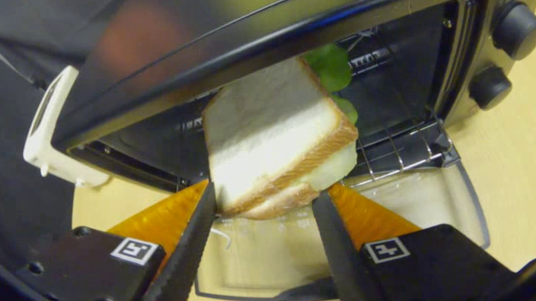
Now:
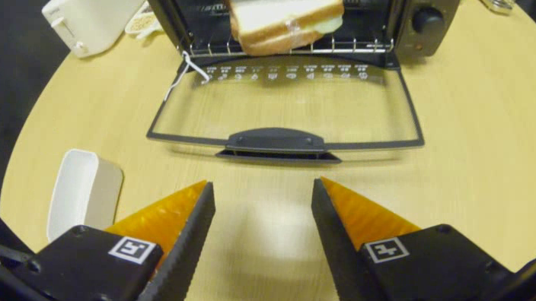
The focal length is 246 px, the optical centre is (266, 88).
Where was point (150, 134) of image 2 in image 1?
[199, 293]
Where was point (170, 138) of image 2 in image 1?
[220, 296]
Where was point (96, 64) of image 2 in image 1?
[105, 192]
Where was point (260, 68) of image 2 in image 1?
hidden
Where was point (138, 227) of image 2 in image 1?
on the gripper
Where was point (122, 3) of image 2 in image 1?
hidden
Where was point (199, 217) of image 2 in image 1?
on the gripper
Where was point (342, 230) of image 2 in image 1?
on the gripper
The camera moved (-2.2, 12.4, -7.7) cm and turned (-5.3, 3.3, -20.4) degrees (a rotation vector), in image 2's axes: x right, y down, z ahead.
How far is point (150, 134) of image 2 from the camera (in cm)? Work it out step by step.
Same point in image 1: (199, 293)
Lens distortion: too large to triangulate
Depth by eye ~ 23.9 cm
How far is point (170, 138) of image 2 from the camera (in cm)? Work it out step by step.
Same point in image 1: (220, 296)
Lens distortion: too large to triangulate
Depth by eye ~ 22.7 cm
